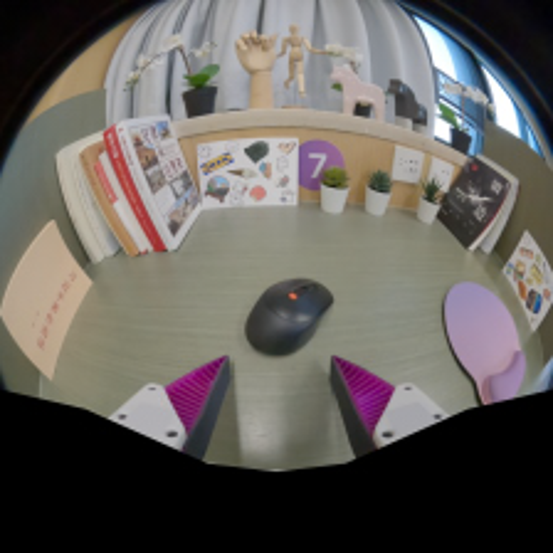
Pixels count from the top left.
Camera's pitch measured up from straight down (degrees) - 47 degrees
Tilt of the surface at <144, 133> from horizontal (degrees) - 80 degrees
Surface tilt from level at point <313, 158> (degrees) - 87 degrees
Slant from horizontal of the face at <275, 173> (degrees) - 80 degrees
